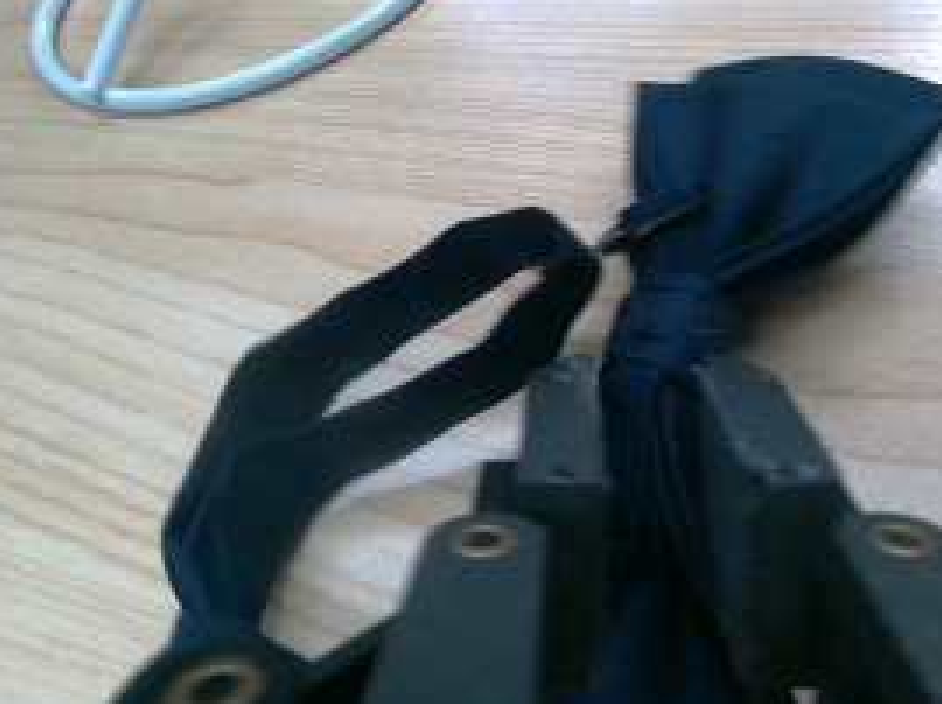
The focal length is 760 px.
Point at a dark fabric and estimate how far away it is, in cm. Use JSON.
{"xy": [281, 453], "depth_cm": 10.5}
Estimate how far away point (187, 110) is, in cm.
19.0
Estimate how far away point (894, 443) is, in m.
0.111
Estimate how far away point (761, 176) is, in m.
0.108
